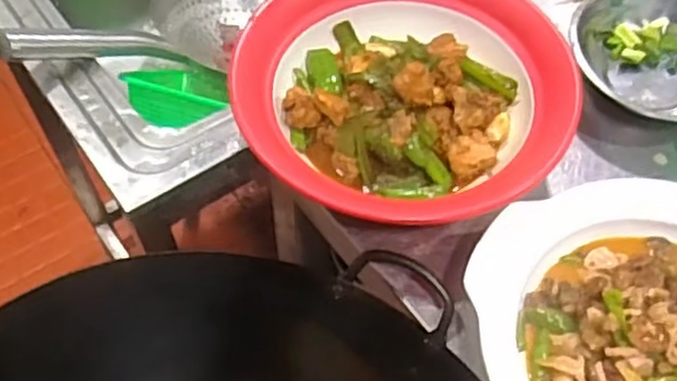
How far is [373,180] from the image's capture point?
2.086ft

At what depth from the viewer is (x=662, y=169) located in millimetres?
694

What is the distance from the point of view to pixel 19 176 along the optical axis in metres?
1.678

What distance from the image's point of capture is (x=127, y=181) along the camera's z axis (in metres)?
0.720

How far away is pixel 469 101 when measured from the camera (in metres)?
0.637

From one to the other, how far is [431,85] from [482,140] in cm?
6.8

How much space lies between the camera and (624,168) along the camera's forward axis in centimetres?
68.9

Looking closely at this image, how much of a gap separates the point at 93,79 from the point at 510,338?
555 millimetres

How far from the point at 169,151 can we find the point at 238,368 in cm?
27.2

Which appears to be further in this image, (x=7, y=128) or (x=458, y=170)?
(x=7, y=128)

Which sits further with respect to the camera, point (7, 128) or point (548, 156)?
point (7, 128)

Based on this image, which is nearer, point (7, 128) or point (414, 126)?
point (414, 126)

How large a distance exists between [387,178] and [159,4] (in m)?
0.562

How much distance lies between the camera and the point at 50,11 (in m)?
0.888

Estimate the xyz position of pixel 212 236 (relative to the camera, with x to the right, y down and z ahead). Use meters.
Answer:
(-0.289, 0.108, 1.633)

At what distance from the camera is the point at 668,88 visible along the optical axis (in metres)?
0.756

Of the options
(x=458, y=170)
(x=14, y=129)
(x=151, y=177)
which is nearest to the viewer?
(x=458, y=170)

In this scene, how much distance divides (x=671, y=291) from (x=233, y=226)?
3.877 ft

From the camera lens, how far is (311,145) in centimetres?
66.3

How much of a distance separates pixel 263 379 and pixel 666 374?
0.317 meters

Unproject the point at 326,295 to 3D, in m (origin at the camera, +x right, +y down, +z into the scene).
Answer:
(-0.010, 0.089, 0.593)

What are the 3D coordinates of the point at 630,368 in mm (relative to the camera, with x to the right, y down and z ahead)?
(219, 133, 515)

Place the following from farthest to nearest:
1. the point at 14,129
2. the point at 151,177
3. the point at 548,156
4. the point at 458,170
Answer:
the point at 14,129 > the point at 151,177 > the point at 458,170 > the point at 548,156
